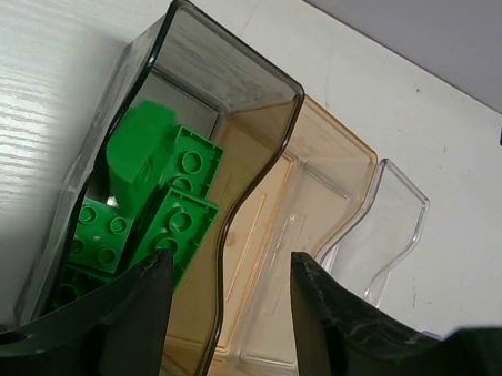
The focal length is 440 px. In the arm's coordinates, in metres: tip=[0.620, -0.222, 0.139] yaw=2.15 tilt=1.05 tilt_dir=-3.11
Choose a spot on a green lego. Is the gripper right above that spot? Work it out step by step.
Green lego: at (177, 223)
Where the gripper would land: (119, 239)
Gap right in the picture ≈ 0.030 m
Gap up in the picture ≈ 0.007 m
Picture right, in the arm's axes = (cos(yaw), sin(yaw)) = (cos(2.15), sin(2.15)) = (-0.547, 0.837)
Picture up, in the arm's axes = (-sin(yaw), cos(yaw)) = (-0.837, -0.547)
Move = gap right × picture right + gap up × picture up = 0.030 × (-0.547, 0.837) + 0.007 × (-0.837, -0.547) = (-0.022, 0.021) m
Target = tip + move = (0.620, -0.222) + (-0.022, 0.021) = (0.598, -0.201) m
Length of the move = √((-0.022)² + 0.021²) = 0.030 m
Lined up (within 0.02 m)? 0.030 ≥ 0.02, so no
